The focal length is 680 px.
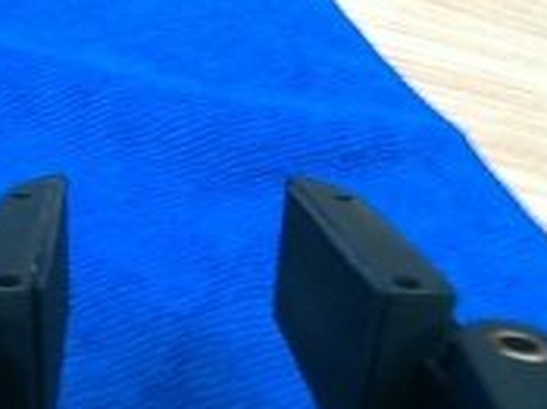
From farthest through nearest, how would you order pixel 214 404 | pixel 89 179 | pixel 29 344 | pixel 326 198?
pixel 89 179
pixel 214 404
pixel 326 198
pixel 29 344

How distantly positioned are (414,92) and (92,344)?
5.12 inches

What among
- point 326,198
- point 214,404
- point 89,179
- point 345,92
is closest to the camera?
point 326,198

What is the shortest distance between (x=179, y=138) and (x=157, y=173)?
14 millimetres

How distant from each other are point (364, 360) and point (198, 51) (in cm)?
14.8

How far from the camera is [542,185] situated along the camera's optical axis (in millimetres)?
212

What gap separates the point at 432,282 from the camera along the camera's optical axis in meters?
0.084

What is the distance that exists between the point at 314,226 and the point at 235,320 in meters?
0.065

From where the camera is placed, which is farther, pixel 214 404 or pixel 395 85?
pixel 395 85

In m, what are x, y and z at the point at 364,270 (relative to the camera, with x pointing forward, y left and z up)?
(0.086, -0.010, -0.008)

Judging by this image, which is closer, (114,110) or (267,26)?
(114,110)

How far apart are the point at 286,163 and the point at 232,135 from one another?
0.054 ft

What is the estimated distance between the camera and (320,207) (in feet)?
0.332

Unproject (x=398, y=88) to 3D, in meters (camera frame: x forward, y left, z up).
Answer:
(0.221, -0.036, 0.035)

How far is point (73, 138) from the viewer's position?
179 millimetres

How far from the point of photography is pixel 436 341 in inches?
3.29

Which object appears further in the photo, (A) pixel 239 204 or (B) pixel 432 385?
(A) pixel 239 204

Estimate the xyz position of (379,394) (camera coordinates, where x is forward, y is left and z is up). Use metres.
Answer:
(0.085, -0.012, -0.023)

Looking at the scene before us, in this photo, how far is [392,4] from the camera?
256mm

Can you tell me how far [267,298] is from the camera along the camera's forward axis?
163 mm

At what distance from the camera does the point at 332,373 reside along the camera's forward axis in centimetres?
9.2

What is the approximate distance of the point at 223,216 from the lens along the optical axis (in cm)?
17.5

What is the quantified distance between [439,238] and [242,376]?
0.223 feet
